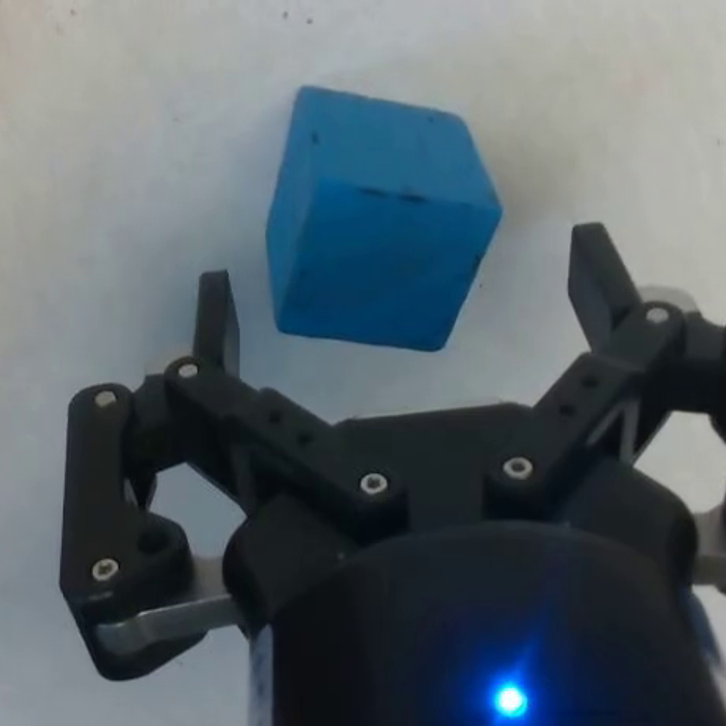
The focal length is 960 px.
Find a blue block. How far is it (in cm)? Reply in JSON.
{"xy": [385, 213], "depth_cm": 23.9}
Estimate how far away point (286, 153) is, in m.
0.275
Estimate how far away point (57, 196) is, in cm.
28.7
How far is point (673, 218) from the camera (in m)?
0.306
